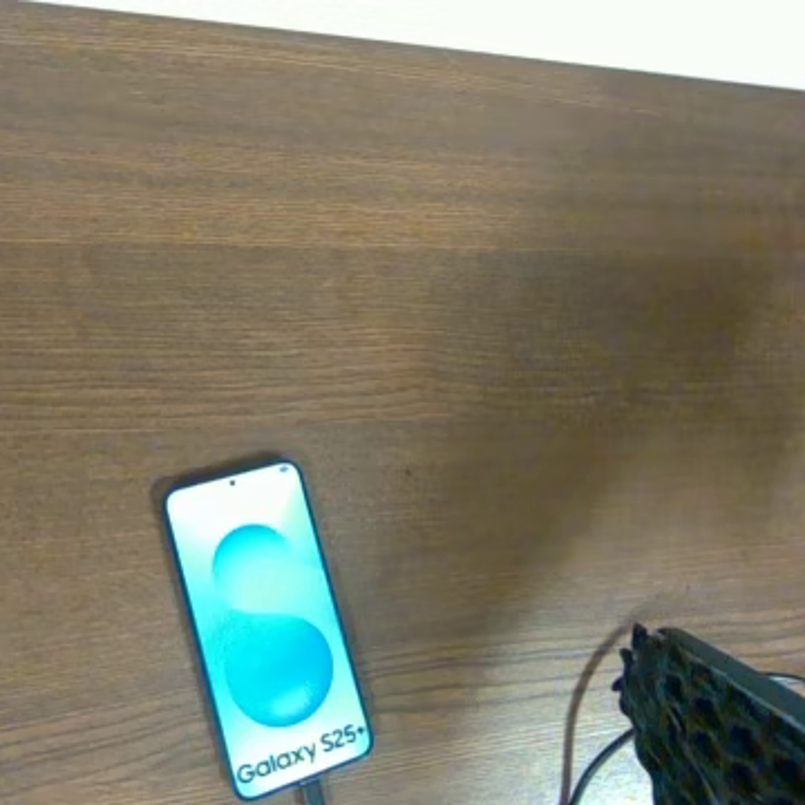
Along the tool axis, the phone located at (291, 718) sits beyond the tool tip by 18.8cm.
